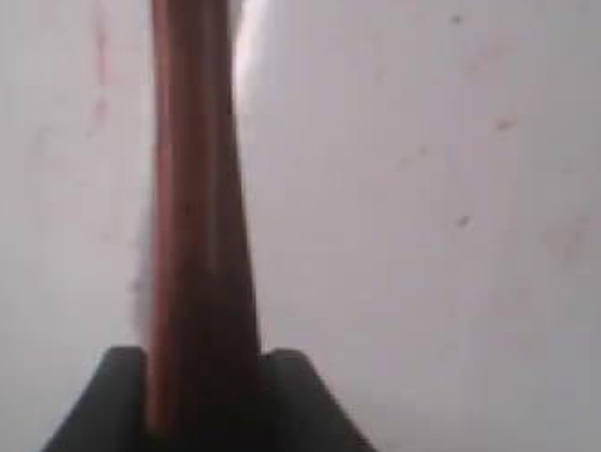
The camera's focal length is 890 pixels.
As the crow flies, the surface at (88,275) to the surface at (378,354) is 10 cm.
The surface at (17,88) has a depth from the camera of 29 cm.
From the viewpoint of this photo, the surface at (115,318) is 29 cm away.
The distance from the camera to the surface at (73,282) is 29 cm.
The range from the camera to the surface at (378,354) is 26 cm.
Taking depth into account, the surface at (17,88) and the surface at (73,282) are 7 cm apart.
